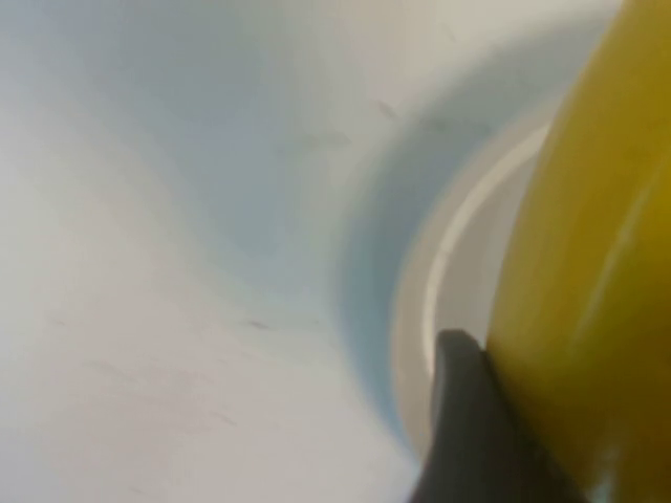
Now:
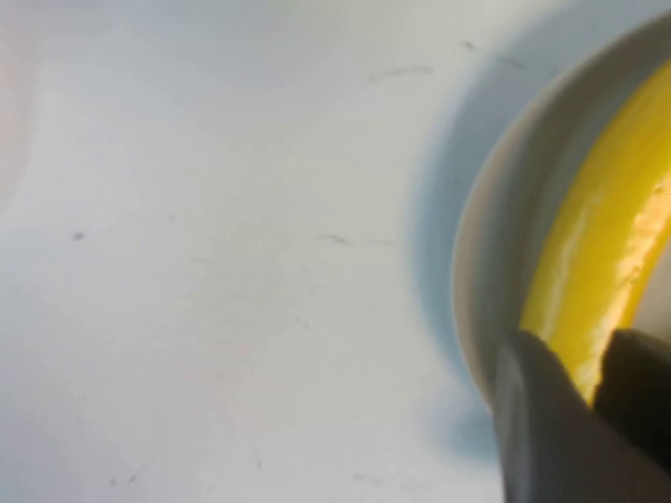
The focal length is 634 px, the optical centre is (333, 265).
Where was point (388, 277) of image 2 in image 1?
[338, 362]
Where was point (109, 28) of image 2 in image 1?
out of view
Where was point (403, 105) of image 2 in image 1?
[331, 179]
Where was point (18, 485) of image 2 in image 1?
out of view
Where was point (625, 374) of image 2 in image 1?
on the gripper
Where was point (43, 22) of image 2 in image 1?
out of view
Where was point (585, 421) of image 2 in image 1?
on the gripper
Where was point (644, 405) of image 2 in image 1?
on the gripper
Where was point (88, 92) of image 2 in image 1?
out of view
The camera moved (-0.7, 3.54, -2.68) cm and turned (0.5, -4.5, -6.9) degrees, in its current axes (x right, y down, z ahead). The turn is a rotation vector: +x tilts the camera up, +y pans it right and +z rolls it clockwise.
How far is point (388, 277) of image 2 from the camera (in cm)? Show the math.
Match in image 1: (338, 362)
Lens distortion: small
With the camera's turn undone = (338, 362) rotated by (-0.5, 4.5, 6.9) degrees = (376, 371)
Disparity in y = 371 - 277 = 94 px
Pixels from centre = 371 - 265 = 106 px
Depth = (focal length · move down - pixels from centre · move ahead) / disparity = (634 · 3.54 - 106 · (-2.68)) / 94 = (2244.36 - (-284.08)) / 94 = 2528.44 / 94 = 26.9 cm
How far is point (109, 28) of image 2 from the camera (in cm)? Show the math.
Match in image 1: out of view, so can't triangulate
Depth by eye ≈ 26.7 cm
